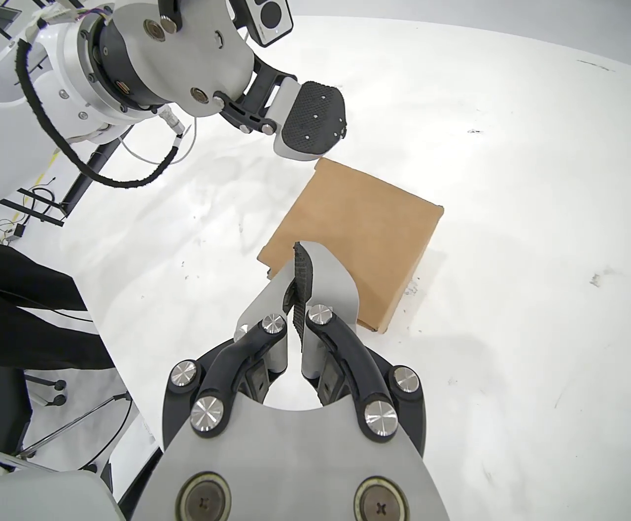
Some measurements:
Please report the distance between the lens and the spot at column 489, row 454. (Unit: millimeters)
149 mm or so.
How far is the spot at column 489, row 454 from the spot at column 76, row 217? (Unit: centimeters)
Best guess: 67 cm.
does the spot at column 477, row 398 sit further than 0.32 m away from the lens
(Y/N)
N
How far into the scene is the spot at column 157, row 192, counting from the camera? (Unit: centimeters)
About 37 cm from the camera.
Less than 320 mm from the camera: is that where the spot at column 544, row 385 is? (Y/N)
Y
